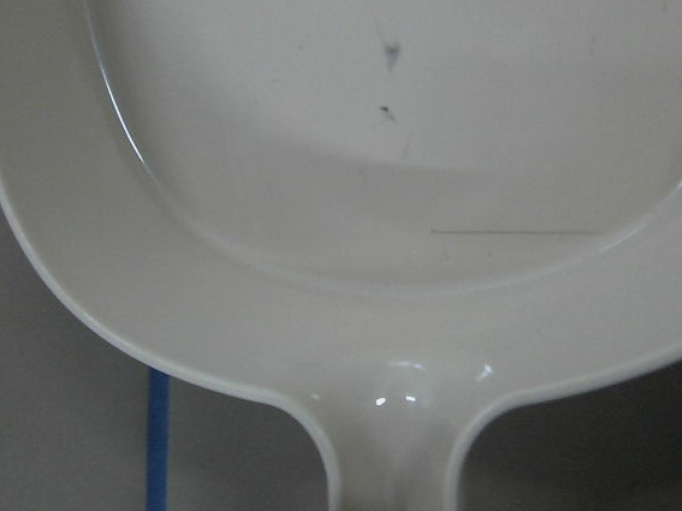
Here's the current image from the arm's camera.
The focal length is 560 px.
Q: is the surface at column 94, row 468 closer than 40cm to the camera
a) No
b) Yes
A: b)
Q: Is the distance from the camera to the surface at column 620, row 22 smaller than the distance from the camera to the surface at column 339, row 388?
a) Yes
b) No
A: b)
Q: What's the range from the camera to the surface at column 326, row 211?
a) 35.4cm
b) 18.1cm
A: b)
